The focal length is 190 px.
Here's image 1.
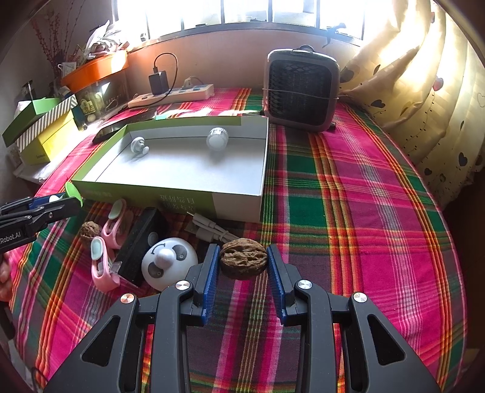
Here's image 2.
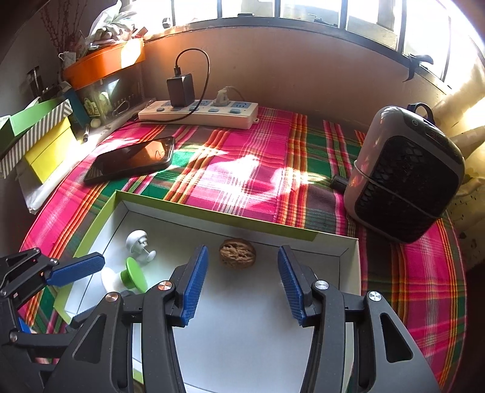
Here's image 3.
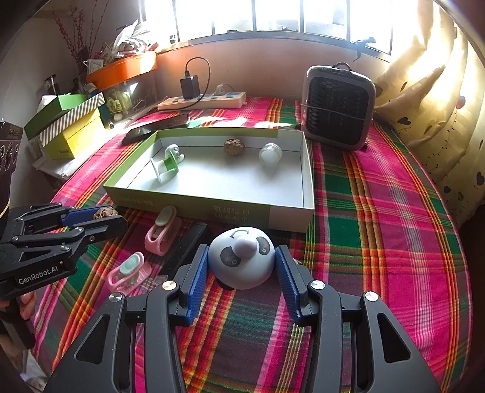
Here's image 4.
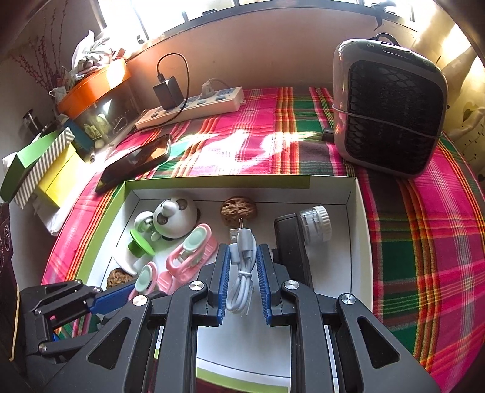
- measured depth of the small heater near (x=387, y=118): 0.109 m.
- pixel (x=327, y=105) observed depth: 0.266 m.
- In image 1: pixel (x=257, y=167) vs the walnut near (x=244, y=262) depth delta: 0.108 m.
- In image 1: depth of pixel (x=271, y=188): 0.193 m.
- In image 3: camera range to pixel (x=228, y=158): 0.259 m.
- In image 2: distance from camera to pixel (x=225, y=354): 0.107 m.
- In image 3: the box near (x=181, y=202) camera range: 0.170 m.
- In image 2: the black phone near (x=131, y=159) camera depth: 0.243 m.
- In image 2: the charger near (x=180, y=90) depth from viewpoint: 0.296 m.
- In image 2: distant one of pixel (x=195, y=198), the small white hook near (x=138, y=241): Pixel (x=195, y=198).
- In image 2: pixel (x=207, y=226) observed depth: 0.166 m.
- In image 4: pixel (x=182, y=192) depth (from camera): 0.183 m.
